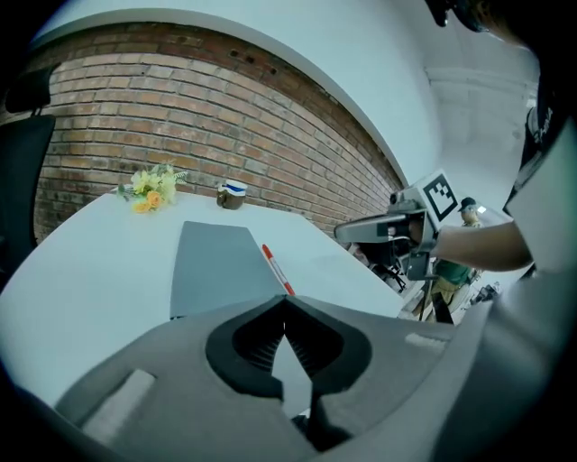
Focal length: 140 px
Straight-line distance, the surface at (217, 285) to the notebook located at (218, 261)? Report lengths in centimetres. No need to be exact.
About 5 centimetres.
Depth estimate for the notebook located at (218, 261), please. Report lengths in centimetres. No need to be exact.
Roughly 21 centimetres.
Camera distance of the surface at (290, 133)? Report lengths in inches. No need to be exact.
About 24 inches.
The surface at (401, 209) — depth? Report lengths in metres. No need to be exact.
I'd estimate 0.17 metres.
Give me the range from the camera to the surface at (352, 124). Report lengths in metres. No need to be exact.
The depth is 0.71 metres.
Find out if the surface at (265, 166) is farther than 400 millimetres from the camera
Yes.
